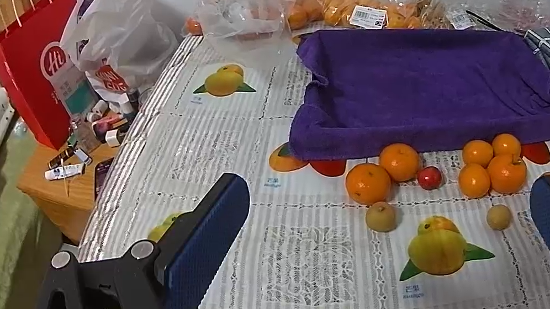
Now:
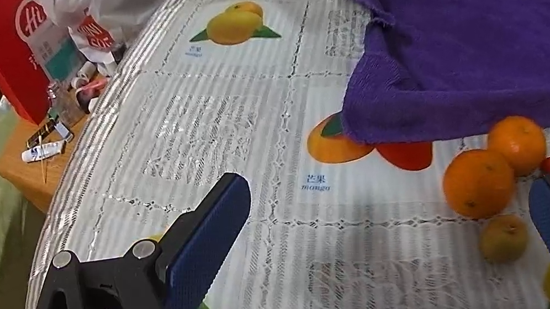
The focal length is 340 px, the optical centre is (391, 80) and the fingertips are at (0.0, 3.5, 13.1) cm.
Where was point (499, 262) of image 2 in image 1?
[379, 232]
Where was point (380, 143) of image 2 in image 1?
[312, 160]
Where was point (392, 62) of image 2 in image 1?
[319, 110]
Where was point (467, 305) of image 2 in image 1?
[355, 254]
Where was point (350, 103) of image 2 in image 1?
[293, 136]
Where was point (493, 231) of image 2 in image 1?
[372, 212]
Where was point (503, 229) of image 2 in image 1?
[377, 210]
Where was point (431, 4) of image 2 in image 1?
[364, 65]
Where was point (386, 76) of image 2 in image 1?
[313, 119]
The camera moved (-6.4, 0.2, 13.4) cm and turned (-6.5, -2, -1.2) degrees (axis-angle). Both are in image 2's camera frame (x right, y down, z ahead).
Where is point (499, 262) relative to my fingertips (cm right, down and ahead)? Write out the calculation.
In image 1: (379, 232)
Lens distortion: too large to triangulate
Estimated depth ≈ 15.7 cm
Right of the camera ≈ 5.8 cm
Down from the camera ≈ 9.8 cm
From the fingertips = (right, down, depth) − fingertips = (5.8, 9.8, 15.7) − (0.0, 3.5, 13.1) = (5.8, 6.3, 2.6) cm
Between the fingers? no
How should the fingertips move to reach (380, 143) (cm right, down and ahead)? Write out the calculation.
In image 1: (312, 160)
Lens distortion: too large to triangulate
Estimated depth ≈ 22.0 cm
Right of the camera = (x − centre x) × depth / focal length = (380 − 391) × 22.0 / 340 = -0.7 cm
Down from the camera = (y − centre y) × depth / focal length = (143 − 80) × 22.0 / 340 = 4.1 cm
From the fingertips = (right, down, depth) − fingertips = (-0.7, 4.1, 22.0) − (0.0, 3.5, 13.1) = (-0.7, 0.6, 8.9) cm
Between the fingers? no
